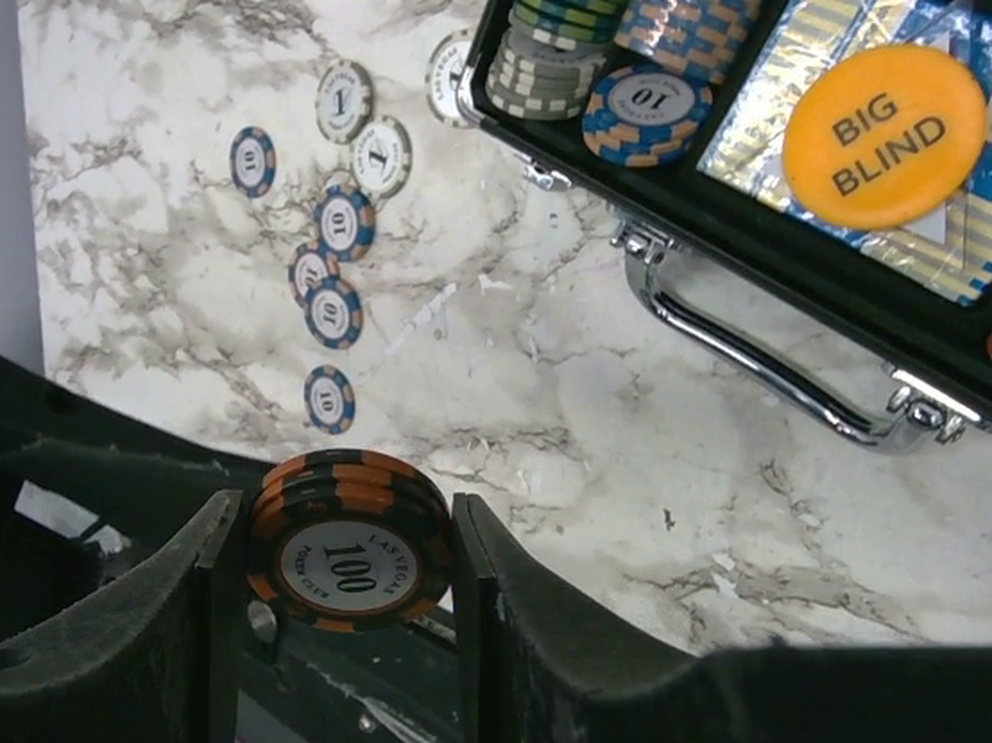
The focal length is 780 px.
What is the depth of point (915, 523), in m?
0.259
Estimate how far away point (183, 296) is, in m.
0.534
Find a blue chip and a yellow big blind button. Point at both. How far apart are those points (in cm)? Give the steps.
Blue chip: pixel (326, 391), depth ≈ 44.7 cm
Yellow big blind button: pixel (885, 136), depth ≈ 21.1 cm
Difference across the image ≈ 18.2 cm
Depth difference = 44.7 - 21.1 = 23.6 cm
Distance = √(difference across the image² + depth difference²) = √(18.2² + 23.6²) = 29.8 cm
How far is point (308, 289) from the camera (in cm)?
44.0
